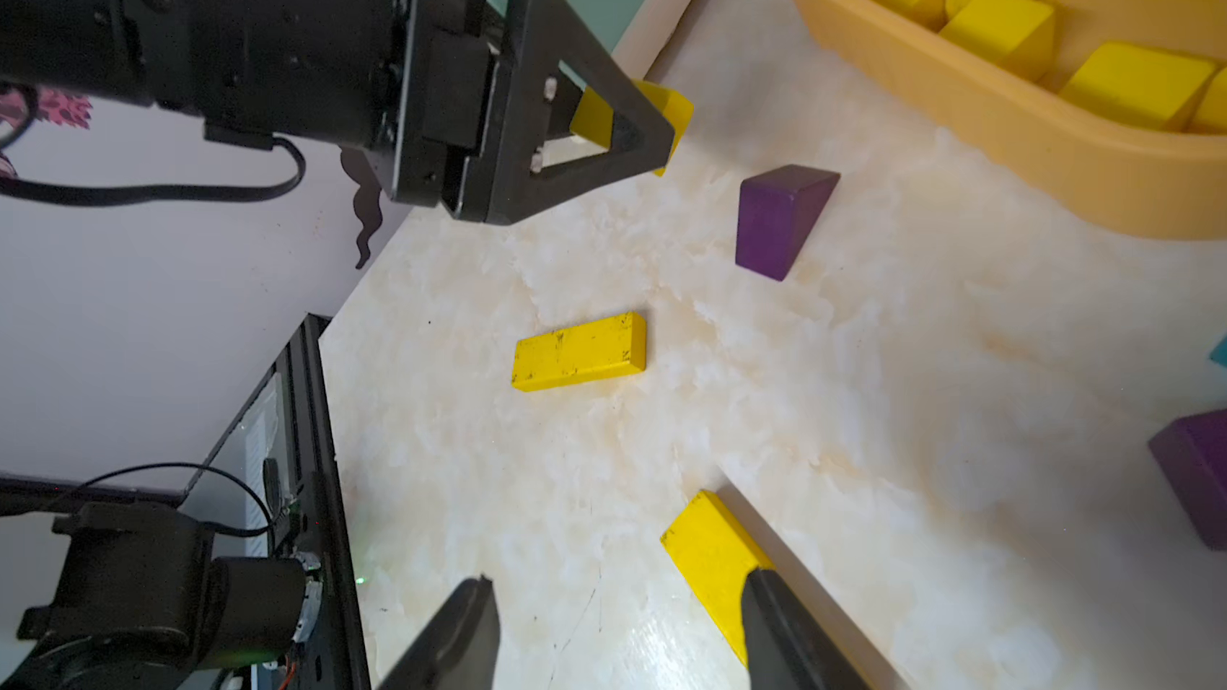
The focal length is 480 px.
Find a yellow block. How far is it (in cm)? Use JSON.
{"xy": [595, 351], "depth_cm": 27.3}
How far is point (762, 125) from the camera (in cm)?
27.8
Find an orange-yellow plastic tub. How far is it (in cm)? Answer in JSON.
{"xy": [1143, 182], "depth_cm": 13.5}
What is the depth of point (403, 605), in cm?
31.3
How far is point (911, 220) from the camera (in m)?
0.213
